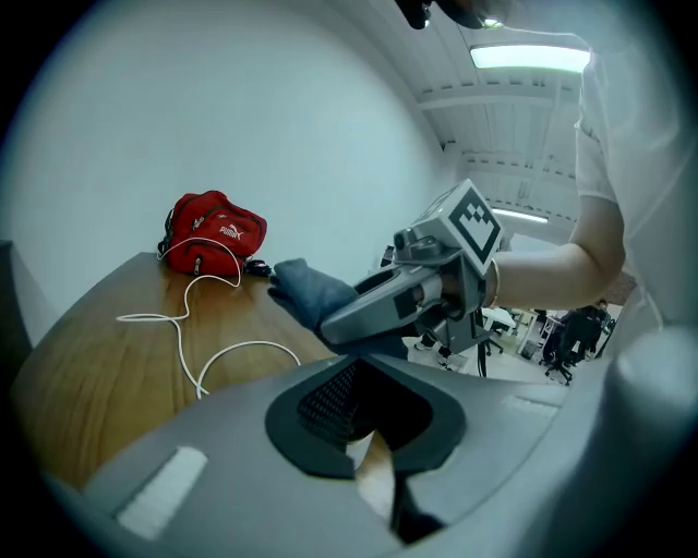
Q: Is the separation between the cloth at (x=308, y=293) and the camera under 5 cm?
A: nope
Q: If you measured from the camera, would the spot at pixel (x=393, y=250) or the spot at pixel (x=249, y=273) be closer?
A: the spot at pixel (x=249, y=273)
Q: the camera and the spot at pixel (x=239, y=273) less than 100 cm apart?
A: yep
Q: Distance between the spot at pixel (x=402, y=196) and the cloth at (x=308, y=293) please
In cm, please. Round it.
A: 173 cm
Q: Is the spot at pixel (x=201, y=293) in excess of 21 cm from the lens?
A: yep
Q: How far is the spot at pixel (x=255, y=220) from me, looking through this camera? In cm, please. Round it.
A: 62 cm
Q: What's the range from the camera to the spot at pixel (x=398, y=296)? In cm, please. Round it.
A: 12 cm
